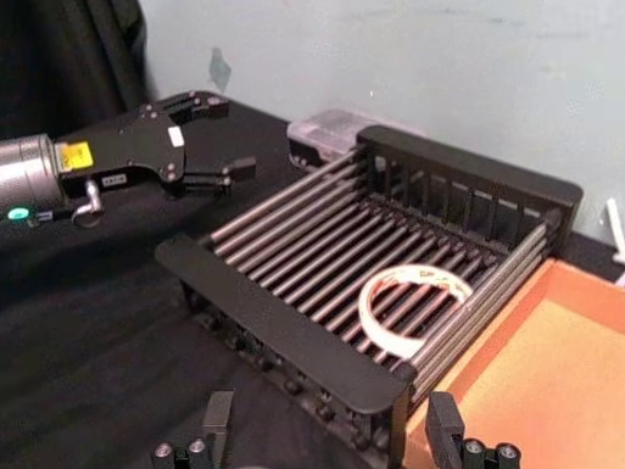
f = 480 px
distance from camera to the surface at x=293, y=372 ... 33.4 centimeters
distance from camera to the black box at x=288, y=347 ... 27.0 centimeters
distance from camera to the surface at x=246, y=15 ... 71.7 centimeters
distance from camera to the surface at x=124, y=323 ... 42.5 centimeters
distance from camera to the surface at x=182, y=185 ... 38.1 centimeters
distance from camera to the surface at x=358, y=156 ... 48.2 centimeters
